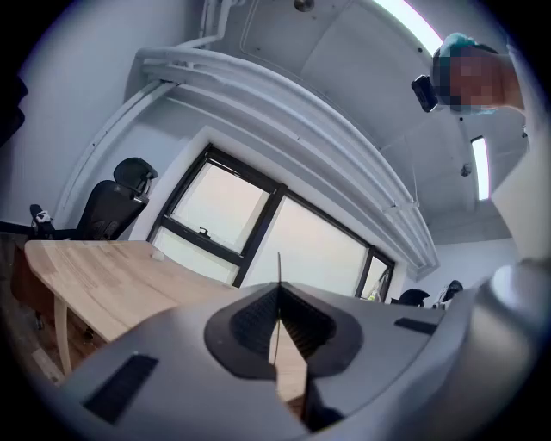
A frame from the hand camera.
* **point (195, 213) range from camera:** 107.9 cm
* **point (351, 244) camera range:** 164.1 cm
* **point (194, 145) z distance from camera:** 89.7 cm
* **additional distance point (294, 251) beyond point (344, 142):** 52.7 cm
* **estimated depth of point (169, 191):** 89.0 cm
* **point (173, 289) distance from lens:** 40.2 cm
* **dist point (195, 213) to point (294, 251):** 105.1 cm
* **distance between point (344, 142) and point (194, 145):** 121.1 cm
